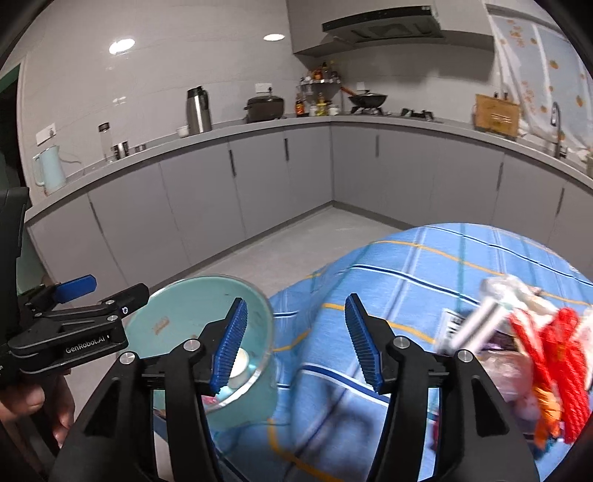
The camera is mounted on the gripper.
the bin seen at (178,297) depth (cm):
32.6
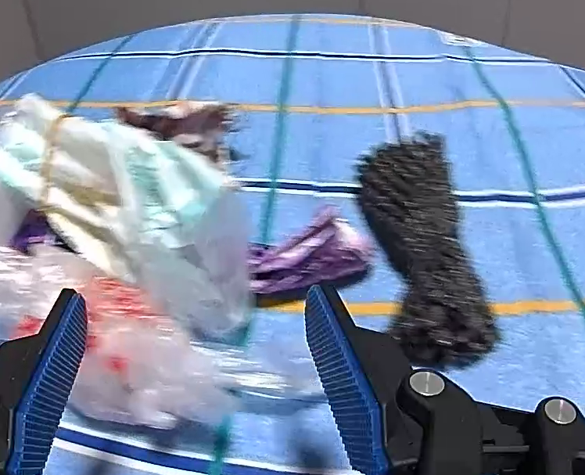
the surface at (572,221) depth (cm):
23.8
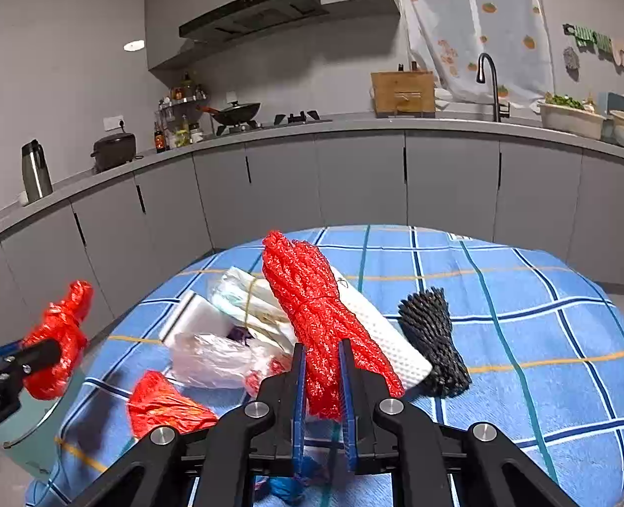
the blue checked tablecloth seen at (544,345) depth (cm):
22.4
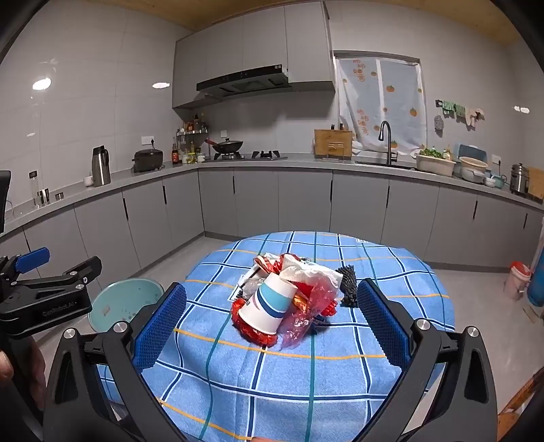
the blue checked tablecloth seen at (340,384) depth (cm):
21.3
